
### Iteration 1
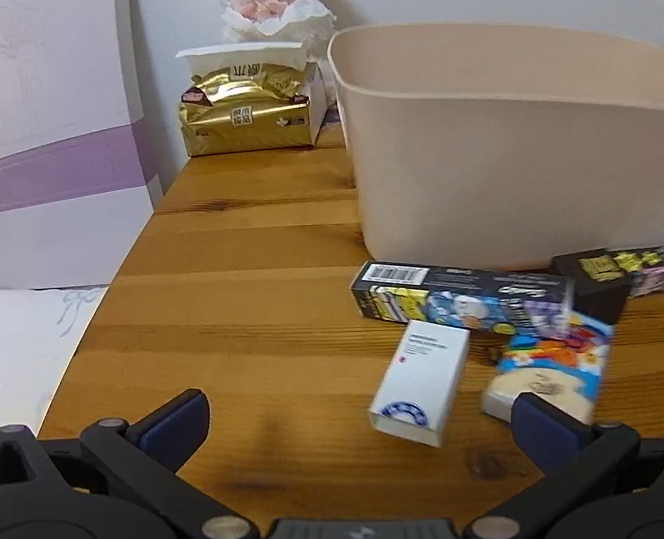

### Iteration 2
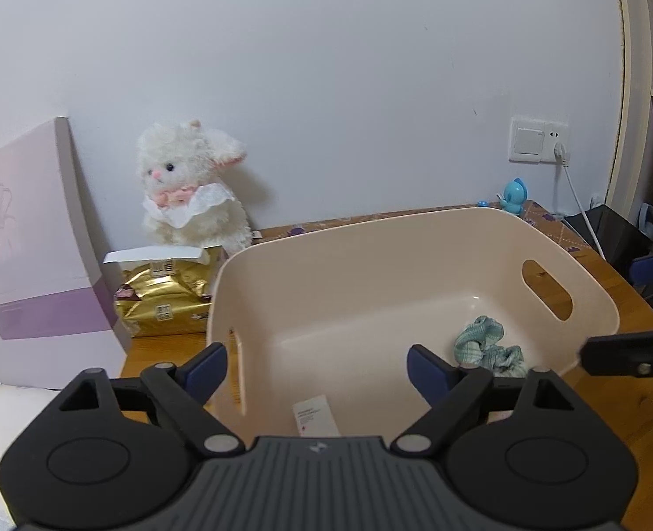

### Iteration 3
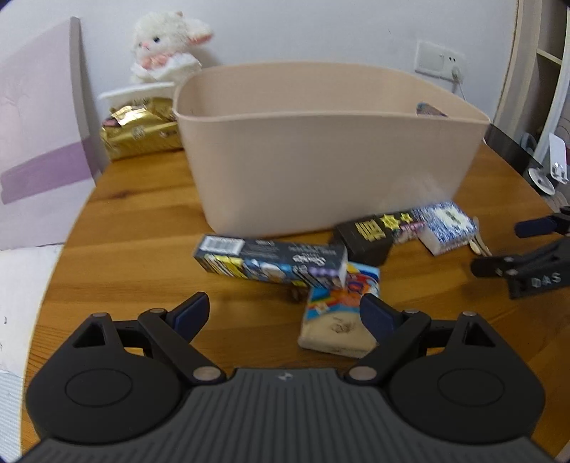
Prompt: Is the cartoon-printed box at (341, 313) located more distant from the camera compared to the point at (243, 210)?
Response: No.

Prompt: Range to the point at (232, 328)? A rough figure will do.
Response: ~18 centimeters.

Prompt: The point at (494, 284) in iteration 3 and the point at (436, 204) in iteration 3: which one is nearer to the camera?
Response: The point at (494, 284) in iteration 3.

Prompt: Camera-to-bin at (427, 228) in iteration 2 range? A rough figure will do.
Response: ~32 centimeters.

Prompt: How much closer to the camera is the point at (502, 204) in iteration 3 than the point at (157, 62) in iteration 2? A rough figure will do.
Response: 9 centimeters.

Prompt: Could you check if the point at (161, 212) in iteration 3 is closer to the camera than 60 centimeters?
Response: Yes.

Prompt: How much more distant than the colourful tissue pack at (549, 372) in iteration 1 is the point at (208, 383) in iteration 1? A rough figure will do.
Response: ~5 centimeters.

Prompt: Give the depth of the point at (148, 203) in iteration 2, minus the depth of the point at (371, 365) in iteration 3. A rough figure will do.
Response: 34 centimeters.

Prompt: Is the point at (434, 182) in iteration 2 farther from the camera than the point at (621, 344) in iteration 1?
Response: Yes.

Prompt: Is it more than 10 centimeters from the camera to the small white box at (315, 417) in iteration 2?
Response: Yes.

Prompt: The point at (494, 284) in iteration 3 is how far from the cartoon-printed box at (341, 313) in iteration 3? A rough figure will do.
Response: ~17 centimeters.

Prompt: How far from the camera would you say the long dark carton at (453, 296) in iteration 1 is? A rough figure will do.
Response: ~21 centimeters.

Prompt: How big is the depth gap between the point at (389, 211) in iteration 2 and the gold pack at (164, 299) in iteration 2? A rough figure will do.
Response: ~24 centimeters.

